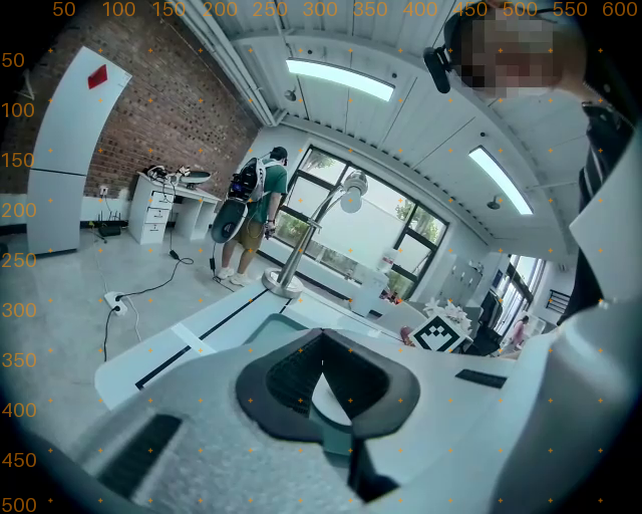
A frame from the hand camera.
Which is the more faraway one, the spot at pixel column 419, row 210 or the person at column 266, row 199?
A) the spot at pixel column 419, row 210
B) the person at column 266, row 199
A
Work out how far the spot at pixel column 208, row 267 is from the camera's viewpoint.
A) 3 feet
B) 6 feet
B
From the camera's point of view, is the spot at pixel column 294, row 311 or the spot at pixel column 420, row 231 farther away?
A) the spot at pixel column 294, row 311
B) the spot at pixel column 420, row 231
B
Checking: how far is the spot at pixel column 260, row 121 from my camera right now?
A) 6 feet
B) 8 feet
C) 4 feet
B
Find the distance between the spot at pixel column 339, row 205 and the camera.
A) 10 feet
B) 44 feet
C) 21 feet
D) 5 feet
A
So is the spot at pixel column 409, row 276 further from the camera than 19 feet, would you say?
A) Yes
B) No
B
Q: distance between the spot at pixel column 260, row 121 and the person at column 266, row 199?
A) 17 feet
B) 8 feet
B
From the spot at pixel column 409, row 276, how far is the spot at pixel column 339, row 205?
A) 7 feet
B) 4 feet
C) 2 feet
A
